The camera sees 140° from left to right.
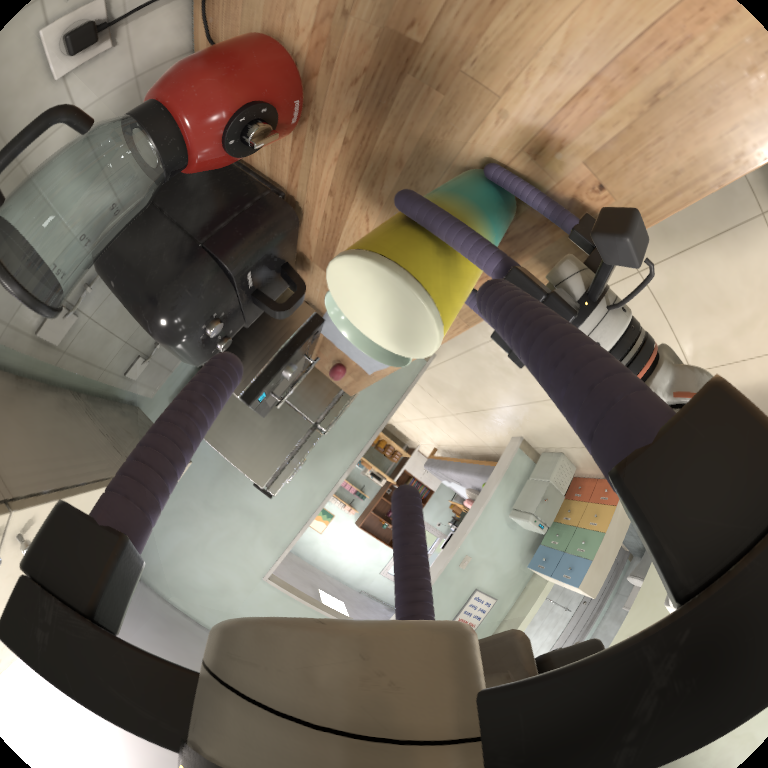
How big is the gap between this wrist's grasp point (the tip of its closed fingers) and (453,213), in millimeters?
144

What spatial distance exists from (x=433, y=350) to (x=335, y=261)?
0.086m

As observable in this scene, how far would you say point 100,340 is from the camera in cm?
54.0

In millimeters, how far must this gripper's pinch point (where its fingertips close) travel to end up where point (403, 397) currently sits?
2188

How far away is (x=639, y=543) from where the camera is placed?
264.9cm

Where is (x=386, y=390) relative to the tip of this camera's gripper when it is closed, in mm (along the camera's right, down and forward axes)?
(23, 43, 2162)

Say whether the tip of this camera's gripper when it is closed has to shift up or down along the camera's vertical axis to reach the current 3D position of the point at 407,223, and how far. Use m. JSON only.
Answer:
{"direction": "up", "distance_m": 0.108}

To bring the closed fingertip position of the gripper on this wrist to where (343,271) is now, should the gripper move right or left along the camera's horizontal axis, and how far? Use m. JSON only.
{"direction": "left", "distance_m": 0.021}

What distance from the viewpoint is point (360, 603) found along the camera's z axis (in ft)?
14.539

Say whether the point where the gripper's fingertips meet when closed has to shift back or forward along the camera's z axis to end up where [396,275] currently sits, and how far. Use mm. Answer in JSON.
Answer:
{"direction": "forward", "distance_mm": 23}

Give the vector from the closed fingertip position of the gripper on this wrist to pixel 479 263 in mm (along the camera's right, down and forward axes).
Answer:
(58, -73, 22)

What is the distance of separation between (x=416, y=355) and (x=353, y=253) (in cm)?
8.6

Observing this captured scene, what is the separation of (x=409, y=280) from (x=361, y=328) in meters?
0.086

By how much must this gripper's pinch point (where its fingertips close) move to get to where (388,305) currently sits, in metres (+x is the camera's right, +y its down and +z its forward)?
(0.007, -0.054, 0.052)

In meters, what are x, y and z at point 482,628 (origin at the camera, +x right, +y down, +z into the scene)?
(0.924, 2.294, 2.225)

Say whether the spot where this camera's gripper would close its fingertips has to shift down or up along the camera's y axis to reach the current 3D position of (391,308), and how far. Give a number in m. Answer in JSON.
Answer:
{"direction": "up", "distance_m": 0.052}

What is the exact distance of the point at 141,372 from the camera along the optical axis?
806 mm

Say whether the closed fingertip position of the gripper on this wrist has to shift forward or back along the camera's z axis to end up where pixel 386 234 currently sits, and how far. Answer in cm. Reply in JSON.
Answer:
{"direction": "forward", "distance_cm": 3.9}

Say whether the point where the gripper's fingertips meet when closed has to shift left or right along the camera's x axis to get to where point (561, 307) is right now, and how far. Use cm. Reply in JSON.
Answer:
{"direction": "right", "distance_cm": 9.2}

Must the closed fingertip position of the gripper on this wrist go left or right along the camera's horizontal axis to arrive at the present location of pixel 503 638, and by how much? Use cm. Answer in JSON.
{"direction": "right", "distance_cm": 2.7}
